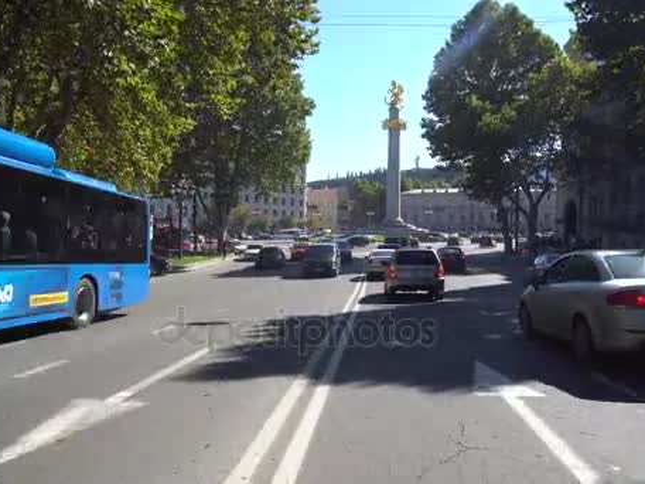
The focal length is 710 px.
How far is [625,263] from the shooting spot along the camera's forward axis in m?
9.48

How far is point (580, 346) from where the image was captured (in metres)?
9.54

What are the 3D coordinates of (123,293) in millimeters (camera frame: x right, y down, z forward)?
(-4273, 1110, 15177)

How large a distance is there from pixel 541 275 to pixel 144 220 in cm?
925

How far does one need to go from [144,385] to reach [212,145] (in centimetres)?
4109

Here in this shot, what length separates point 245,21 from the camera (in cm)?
1922

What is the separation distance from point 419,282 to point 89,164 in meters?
12.5

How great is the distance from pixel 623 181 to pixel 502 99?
11.3 m

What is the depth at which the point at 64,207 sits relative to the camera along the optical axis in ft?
41.5

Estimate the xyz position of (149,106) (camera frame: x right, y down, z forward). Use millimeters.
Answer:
(-4788, -3732, 19528)

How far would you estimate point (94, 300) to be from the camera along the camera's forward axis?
13.9 metres

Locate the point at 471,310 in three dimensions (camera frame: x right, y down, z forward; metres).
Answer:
(3.58, 1.65, 17.26)

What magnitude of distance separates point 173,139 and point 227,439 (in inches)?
1076

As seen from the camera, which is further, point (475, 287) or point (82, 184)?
point (475, 287)

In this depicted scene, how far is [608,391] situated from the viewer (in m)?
7.89

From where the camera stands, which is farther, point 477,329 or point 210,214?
point 210,214

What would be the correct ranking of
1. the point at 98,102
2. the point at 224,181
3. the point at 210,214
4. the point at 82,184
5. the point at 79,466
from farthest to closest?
1. the point at 210,214
2. the point at 224,181
3. the point at 98,102
4. the point at 82,184
5. the point at 79,466

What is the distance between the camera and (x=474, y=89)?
57.1 metres

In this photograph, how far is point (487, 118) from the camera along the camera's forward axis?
46.7m

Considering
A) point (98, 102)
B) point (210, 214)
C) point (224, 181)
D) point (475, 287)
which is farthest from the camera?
point (210, 214)

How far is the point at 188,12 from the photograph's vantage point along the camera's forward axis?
1867 centimetres

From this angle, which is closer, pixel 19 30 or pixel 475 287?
pixel 19 30

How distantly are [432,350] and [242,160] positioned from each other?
143 feet
